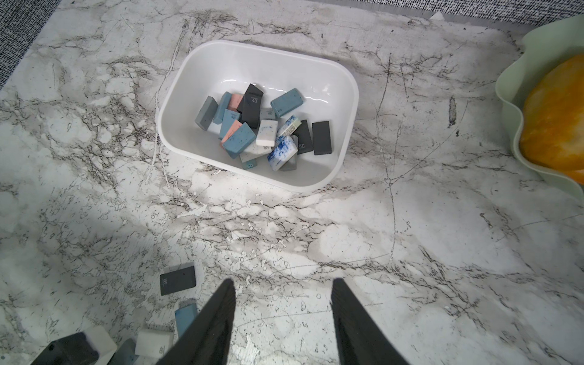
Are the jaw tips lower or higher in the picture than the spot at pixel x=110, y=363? higher
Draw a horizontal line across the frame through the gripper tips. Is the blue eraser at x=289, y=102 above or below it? above
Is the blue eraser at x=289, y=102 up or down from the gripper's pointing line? up
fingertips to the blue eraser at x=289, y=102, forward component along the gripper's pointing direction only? 26.4 cm
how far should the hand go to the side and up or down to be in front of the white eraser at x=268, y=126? left 2.5 cm, up 1.8 cm
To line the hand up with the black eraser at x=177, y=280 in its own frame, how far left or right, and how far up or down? left 14.7 cm, down 15.3 cm
